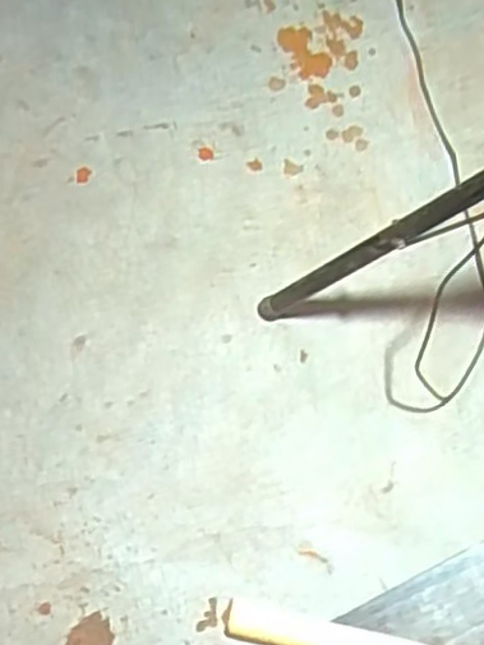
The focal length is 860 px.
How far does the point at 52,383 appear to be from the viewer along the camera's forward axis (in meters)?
1.380

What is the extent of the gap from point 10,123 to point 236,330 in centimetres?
55.5

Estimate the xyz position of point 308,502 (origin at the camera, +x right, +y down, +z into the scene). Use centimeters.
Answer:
(10.4, 28.4, 134.6)

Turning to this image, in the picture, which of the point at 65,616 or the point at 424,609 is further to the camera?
the point at 65,616

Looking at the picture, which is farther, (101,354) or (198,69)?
(198,69)

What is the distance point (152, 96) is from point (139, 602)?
892mm

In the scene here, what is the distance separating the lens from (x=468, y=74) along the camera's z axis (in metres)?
1.677

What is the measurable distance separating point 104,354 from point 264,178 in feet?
1.428

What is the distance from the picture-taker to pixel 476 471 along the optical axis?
1382 mm

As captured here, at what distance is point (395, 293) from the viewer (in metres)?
1.505

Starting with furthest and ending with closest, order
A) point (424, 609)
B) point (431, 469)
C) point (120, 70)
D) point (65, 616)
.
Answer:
point (120, 70), point (431, 469), point (65, 616), point (424, 609)

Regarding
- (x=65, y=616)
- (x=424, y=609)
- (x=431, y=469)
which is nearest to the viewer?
(x=424, y=609)

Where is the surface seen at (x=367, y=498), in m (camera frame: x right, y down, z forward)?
(0.198, 0.281, 1.367)

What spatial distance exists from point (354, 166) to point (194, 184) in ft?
0.956

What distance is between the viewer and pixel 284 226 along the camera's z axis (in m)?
1.525

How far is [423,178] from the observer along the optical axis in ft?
5.169

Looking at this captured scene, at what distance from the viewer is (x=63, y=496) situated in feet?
4.326

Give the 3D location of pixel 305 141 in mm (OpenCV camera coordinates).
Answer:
(113, -324, 1596)

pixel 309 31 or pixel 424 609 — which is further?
pixel 309 31

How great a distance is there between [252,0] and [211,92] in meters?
0.217

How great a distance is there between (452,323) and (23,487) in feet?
2.468

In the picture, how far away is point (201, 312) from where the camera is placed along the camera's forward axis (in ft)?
4.737

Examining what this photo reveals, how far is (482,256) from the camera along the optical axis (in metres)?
1.511
